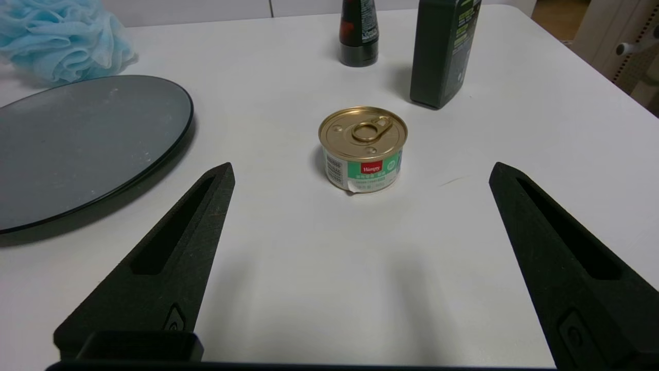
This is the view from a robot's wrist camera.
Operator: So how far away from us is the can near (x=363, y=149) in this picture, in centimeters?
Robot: It's 26.3 cm away.
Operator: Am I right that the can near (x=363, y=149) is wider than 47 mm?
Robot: yes
